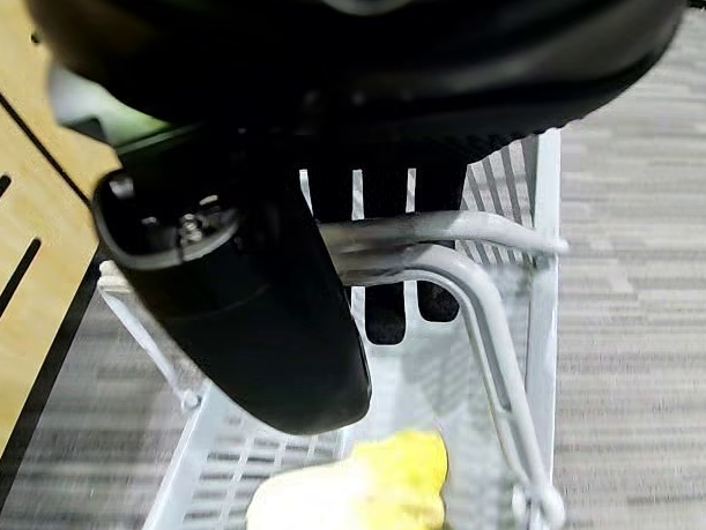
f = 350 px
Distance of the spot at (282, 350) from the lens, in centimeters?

6.5 centimeters.

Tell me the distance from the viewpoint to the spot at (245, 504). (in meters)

0.284 meters.

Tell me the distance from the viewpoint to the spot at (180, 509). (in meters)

0.244 meters.

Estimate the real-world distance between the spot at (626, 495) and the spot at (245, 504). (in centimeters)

54.4 centimeters.

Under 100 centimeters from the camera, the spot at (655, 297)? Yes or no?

Yes.

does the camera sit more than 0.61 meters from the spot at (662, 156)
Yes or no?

Yes.

